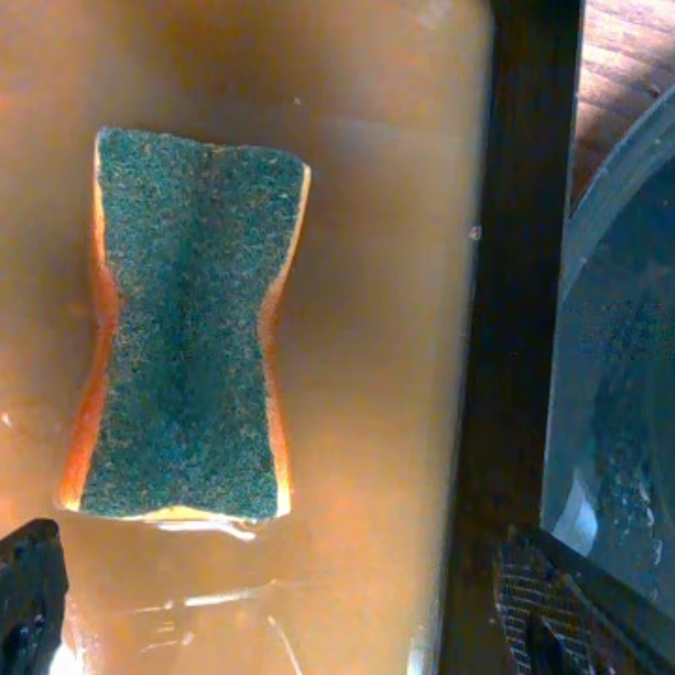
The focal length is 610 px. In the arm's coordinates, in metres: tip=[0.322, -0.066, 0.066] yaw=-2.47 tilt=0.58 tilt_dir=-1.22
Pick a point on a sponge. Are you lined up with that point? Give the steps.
Sponge: at (179, 437)
Going straight down, the gripper lands at: (239, 505)
Gap right in the picture ≈ -0.014 m
Gap up in the picture ≈ 0.016 m
Picture right, in the arm's axes = (cos(yaw), sin(yaw)) = (cos(-2.47), sin(-2.47)) = (-0.783, -0.622)
Picture up, in the arm's axes = (-sin(yaw), cos(yaw)) = (0.622, -0.783)
Move = gap right × picture right + gap up × picture up = -0.014 × (-0.783, -0.622) + 0.016 × (0.622, -0.783) = (0.021, -0.004) m
Goal = tip + move = (0.322, -0.066) + (0.021, -0.004) = (0.343, -0.070) m
Length of the move = √(0.021² + (-0.004)²) = 0.021 m
Lined up (within 0.02 m)? 0.021 ≥ 0.02, so no
